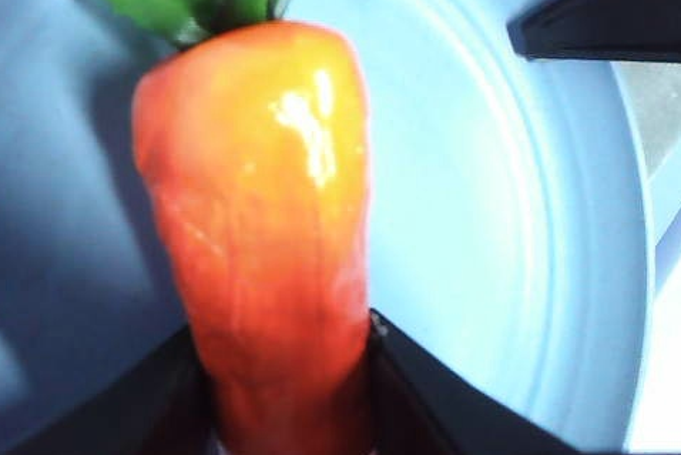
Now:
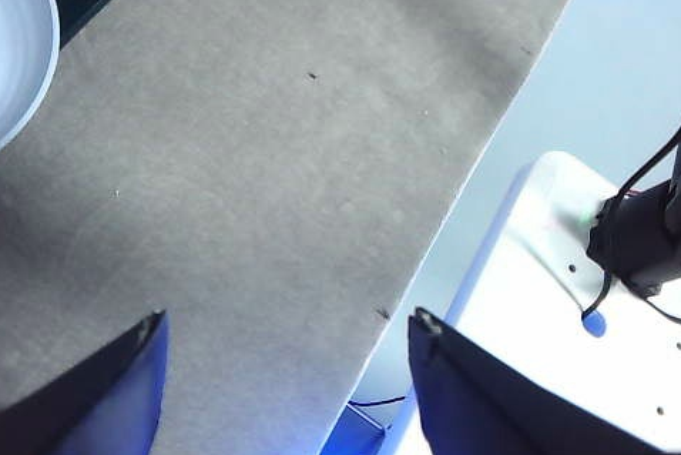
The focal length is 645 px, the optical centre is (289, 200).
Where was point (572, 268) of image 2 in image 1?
out of view
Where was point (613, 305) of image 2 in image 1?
out of view
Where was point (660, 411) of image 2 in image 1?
out of view
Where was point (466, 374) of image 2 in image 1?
on the gripper
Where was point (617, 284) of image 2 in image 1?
out of view
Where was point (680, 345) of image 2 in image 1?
out of view
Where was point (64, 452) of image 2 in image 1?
on the gripper
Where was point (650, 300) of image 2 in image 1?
out of view
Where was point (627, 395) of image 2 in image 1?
out of view
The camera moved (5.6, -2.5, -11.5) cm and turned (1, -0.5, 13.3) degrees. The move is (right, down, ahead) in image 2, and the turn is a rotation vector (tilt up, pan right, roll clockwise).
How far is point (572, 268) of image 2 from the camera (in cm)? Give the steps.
Same point in image 1: out of view, so can't triangulate
Depth ≈ 44.2 cm
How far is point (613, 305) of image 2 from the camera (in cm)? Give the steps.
Same point in image 1: out of view, so can't triangulate
Depth ≈ 43.8 cm
